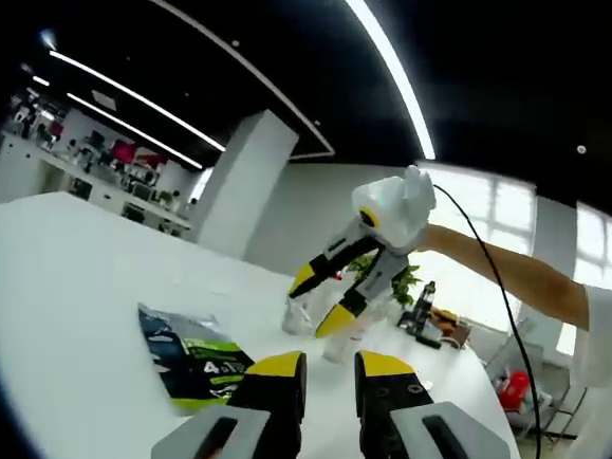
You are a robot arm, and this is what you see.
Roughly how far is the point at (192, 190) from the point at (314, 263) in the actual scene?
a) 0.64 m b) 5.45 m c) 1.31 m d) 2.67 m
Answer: b
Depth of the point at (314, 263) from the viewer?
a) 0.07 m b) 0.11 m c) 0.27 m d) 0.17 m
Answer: c
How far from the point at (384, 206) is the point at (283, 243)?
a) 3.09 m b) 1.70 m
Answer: a
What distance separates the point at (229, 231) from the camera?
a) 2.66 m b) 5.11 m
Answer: a
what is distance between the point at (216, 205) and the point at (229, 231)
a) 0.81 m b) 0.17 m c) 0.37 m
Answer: c
